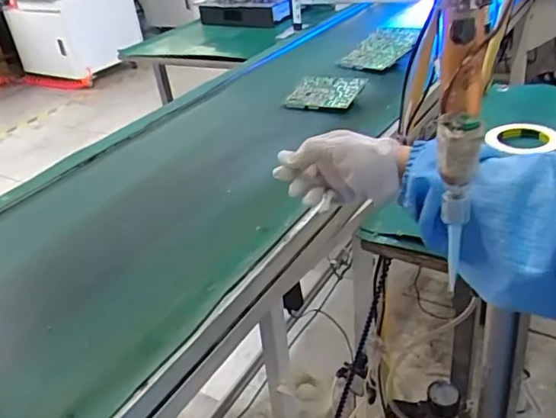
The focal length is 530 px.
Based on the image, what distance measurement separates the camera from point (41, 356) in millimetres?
531

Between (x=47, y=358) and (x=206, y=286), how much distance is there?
0.560ft

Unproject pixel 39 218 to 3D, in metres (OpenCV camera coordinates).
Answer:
(-0.328, 0.013, 0.732)

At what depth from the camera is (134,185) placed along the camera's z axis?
31.19 inches

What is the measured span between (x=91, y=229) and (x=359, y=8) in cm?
115.0

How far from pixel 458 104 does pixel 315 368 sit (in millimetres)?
1123

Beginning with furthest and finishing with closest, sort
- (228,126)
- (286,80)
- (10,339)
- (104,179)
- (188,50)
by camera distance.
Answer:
(188,50) → (286,80) → (228,126) → (104,179) → (10,339)

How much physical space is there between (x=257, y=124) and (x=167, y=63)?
0.747m

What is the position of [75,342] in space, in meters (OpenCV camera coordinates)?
(-0.200, 0.131, 0.521)

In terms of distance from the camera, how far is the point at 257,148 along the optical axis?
0.868 m

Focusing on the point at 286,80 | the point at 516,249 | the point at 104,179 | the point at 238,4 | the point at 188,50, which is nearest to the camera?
the point at 516,249

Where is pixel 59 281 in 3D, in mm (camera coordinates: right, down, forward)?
(-247, 81, 598)

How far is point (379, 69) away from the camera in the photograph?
1.105 metres

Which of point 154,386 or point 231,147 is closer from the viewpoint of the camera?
point 154,386

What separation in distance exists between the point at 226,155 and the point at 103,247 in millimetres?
265

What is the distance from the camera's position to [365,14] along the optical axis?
4.933ft

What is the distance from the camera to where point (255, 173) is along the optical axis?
80.4cm

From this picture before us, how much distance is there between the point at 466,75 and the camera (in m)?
0.335

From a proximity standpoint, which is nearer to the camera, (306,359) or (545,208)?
(545,208)

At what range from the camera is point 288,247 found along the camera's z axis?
2.015 ft

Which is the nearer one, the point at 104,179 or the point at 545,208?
the point at 545,208

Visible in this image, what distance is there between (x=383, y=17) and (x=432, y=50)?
33.98 inches

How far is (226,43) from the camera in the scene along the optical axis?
159.4 cm
